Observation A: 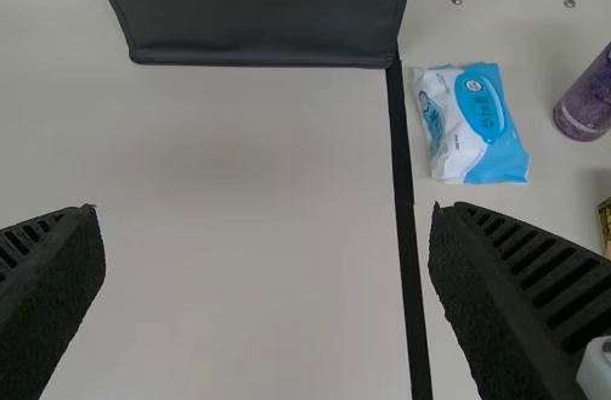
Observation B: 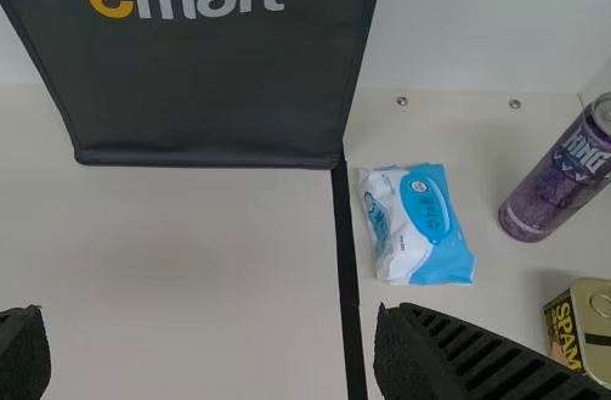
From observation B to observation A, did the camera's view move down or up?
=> down
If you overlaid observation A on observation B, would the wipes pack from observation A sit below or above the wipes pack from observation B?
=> above
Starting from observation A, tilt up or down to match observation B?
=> up
